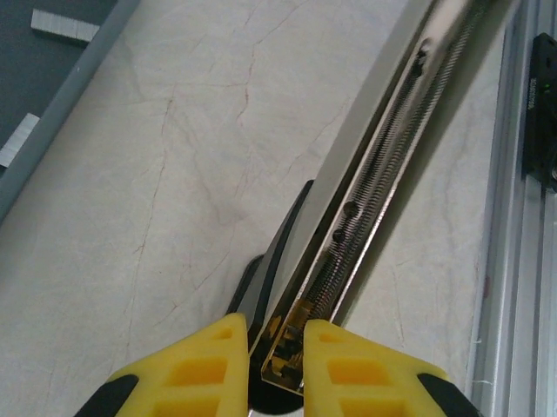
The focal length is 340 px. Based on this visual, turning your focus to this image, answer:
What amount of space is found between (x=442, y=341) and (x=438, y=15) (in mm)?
243

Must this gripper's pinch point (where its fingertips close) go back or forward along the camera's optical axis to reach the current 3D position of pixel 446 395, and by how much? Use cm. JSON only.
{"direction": "back", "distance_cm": 3.7}

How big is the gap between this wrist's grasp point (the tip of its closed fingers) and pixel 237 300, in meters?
0.115

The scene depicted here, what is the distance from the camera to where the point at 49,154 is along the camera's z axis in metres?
0.190

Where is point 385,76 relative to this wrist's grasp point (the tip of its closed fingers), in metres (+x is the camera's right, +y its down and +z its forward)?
(0.031, -0.073, 0.002)

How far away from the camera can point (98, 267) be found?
0.186 metres

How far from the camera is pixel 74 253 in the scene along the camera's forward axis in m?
0.183

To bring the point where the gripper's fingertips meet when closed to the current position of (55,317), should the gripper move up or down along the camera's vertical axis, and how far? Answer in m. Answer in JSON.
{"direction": "down", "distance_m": 0.020}

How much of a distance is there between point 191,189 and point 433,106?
0.522 feet

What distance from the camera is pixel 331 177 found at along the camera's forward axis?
0.098m

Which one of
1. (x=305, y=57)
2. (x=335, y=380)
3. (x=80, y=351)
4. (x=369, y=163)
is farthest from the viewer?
(x=305, y=57)

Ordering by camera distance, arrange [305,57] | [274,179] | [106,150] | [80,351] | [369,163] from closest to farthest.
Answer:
1. [369,163]
2. [80,351]
3. [106,150]
4. [274,179]
5. [305,57]

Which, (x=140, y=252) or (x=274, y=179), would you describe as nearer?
(x=140, y=252)

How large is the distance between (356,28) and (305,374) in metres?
0.316

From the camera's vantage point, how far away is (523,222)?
0.326m

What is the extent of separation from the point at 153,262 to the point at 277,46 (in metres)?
0.188

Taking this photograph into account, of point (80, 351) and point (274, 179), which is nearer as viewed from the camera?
point (80, 351)

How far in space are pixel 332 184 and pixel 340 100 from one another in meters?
0.205

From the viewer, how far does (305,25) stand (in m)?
0.283

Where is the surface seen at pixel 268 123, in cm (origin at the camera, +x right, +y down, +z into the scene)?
(-0.4, -6.2, 24.7)

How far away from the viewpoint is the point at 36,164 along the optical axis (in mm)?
184

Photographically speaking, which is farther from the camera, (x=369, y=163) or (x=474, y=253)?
(x=474, y=253)

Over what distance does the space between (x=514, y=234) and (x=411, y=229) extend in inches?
4.89

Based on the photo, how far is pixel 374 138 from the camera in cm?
8.8

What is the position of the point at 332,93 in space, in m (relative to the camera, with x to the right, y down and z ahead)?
(0.047, -0.094, 0.276)

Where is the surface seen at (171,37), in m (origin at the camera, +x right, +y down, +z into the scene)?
(-0.071, -0.119, 0.235)

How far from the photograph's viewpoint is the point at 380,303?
0.807 ft
